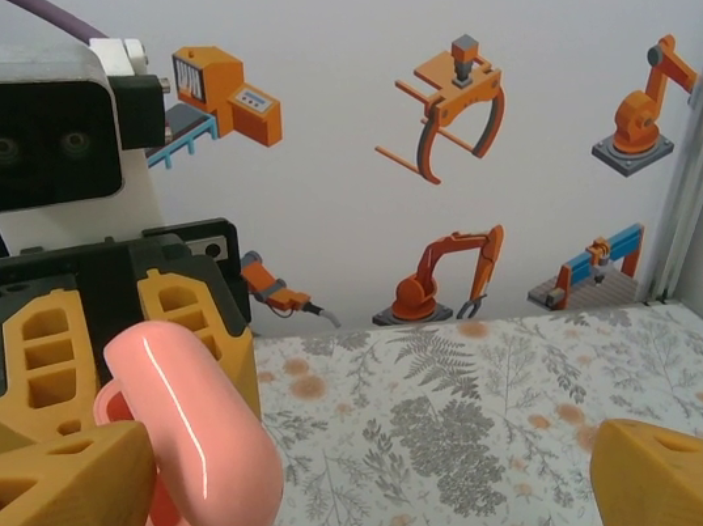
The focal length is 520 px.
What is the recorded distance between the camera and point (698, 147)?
2.315 ft

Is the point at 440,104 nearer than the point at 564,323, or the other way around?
the point at 440,104

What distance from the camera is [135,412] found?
113 millimetres

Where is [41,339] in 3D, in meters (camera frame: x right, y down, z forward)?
(-0.084, 0.021, 0.142)

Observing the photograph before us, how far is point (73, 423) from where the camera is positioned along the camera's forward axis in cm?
12.6

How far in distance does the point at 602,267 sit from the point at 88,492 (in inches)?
33.16

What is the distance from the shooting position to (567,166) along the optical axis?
0.709 meters

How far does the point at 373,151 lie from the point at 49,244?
51.7cm

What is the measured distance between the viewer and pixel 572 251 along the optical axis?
77.6cm

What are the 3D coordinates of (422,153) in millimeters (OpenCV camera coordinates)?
(93, -143, 672)

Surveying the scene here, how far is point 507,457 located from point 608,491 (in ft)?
1.455

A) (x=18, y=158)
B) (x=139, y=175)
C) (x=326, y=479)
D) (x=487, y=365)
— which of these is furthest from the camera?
(x=487, y=365)

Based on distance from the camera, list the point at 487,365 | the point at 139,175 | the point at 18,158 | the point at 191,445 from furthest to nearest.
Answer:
the point at 487,365, the point at 139,175, the point at 18,158, the point at 191,445

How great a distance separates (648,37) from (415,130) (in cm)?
32.2

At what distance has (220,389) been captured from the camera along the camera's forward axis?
113 mm

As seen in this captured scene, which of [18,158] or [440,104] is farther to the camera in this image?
[440,104]

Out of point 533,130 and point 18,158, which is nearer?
point 18,158

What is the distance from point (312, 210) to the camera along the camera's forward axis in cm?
68.6

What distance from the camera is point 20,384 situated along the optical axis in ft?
0.429

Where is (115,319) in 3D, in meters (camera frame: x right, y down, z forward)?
(-0.082, 0.020, 0.182)

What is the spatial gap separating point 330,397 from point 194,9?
449mm

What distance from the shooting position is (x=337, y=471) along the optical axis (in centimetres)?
48.2

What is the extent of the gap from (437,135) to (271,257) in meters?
0.274
